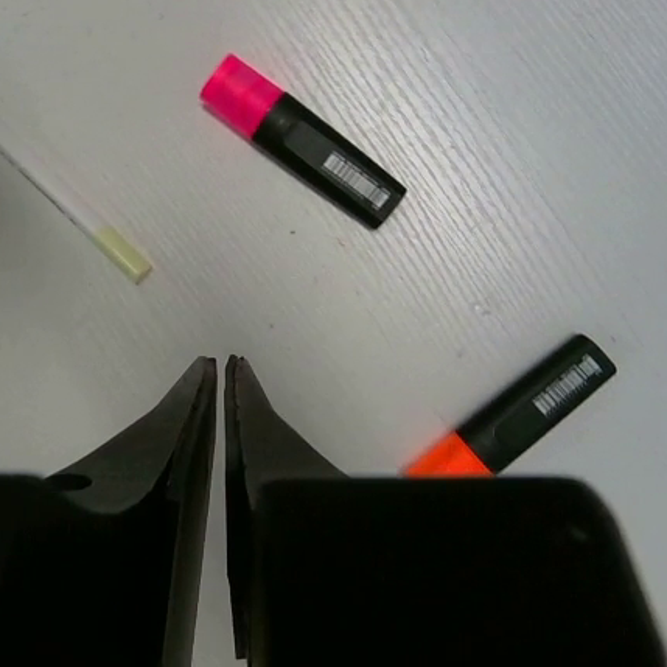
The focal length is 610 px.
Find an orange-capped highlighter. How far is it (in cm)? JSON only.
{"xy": [504, 429], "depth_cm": 27.7}
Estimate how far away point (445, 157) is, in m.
0.28
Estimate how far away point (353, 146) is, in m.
0.28
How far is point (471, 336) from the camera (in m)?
0.29
